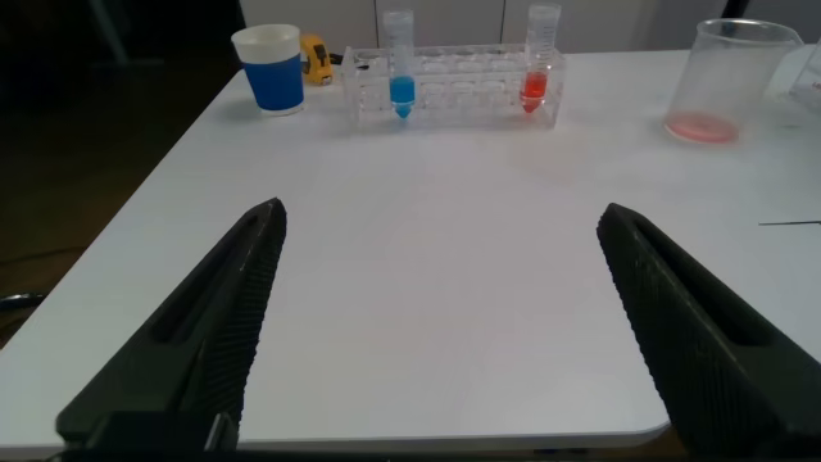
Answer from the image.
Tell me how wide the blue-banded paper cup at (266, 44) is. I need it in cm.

around 6.3 cm

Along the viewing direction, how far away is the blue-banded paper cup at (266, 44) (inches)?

around 17.9 in

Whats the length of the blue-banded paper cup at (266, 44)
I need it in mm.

around 107 mm

